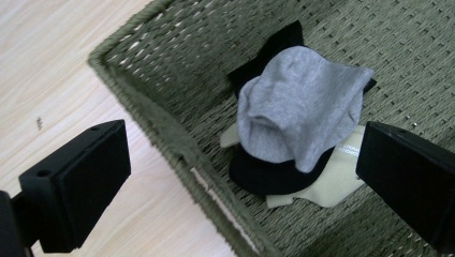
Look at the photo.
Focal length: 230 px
(1) Tell me how wide the light grey sock is. (Unit: metres)
Solution: 0.096 m
(2) How long would a straight line from the basket near (164, 61) to the light grey sock near (301, 101) be, in metres?
Solution: 0.116 m
